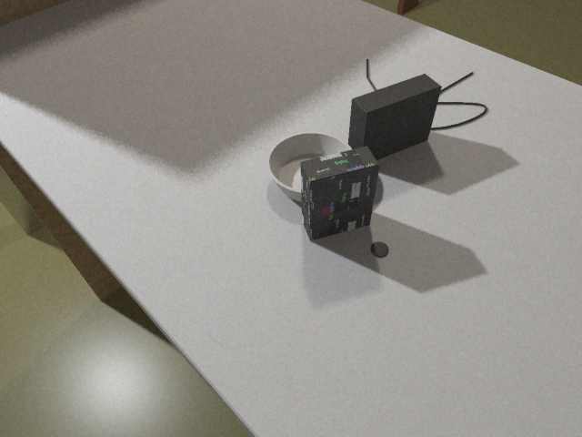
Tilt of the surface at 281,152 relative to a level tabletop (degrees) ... 68
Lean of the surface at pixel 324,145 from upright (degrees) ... 22
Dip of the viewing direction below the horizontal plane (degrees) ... 50
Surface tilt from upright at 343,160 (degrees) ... 90
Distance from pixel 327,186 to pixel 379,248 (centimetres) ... 10.3
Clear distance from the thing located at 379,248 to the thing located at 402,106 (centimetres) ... 12.2
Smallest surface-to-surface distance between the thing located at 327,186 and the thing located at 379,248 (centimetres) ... 2.5
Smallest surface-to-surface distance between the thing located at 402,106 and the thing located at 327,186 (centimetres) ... 6.8
